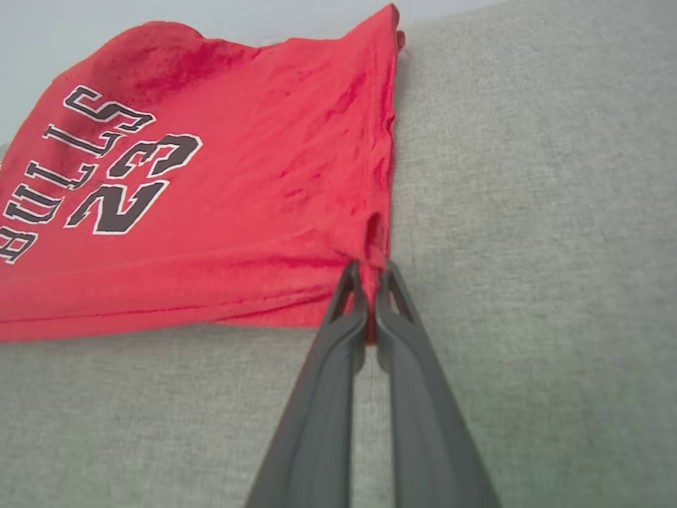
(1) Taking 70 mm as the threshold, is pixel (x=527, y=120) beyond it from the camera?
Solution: yes
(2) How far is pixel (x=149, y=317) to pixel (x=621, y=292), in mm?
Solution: It comes to 196 mm.
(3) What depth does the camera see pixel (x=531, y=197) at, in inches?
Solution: Estimated at 5.6 in.
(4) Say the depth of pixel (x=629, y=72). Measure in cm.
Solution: Maybe 16.4 cm.
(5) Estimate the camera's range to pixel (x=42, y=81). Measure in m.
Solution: Estimated at 0.578 m.
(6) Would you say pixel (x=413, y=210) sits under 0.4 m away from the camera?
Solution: yes
